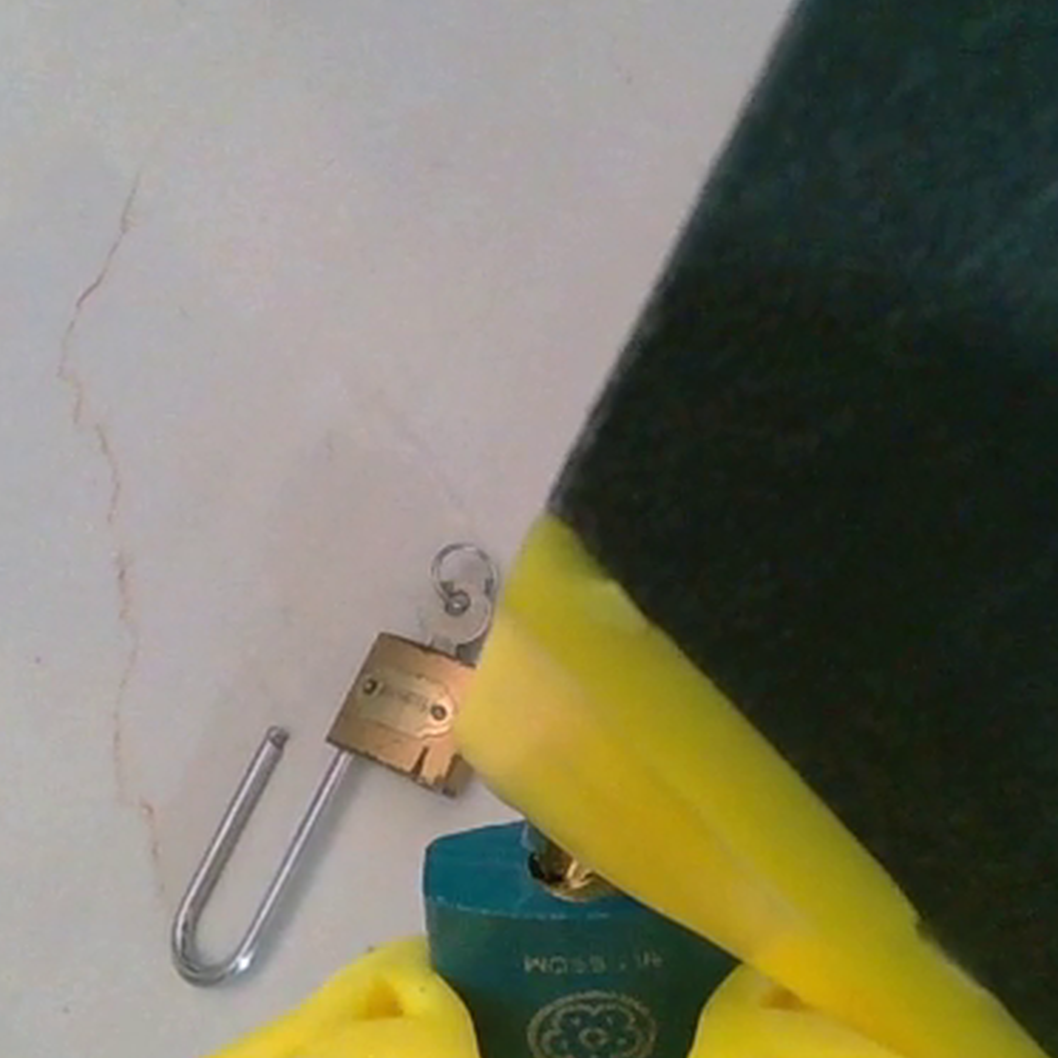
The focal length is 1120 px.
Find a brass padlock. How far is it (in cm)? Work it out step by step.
Pixel: (398, 713)
Edge pixels: (391, 769), (443, 653)
Apparent size = √((443 - 391)² + (769 - 653)²) = 127 px
Physical size ≈ 2.5 cm
Depth = focal length × physical size / apparent size = 1120 × 2.5 / 127 = 22.0 cm
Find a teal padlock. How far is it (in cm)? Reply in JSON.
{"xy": [582, 991], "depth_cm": 8.1}
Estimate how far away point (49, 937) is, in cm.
24.0
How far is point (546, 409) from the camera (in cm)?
25.6
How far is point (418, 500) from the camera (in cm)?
25.7
